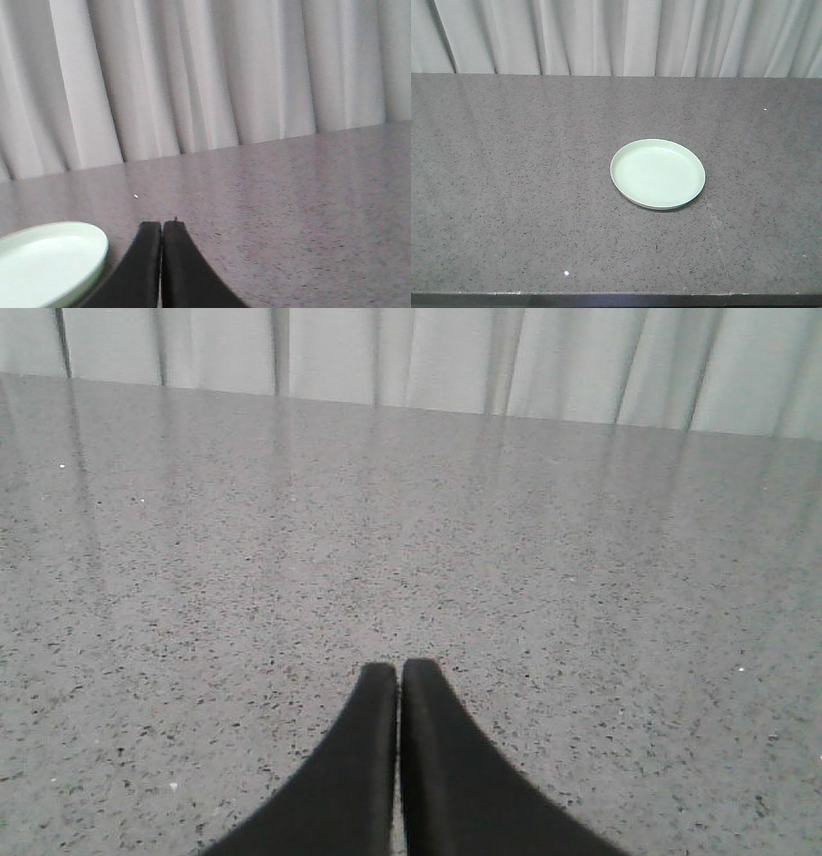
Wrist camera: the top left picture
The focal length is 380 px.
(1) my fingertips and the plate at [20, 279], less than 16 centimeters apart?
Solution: no
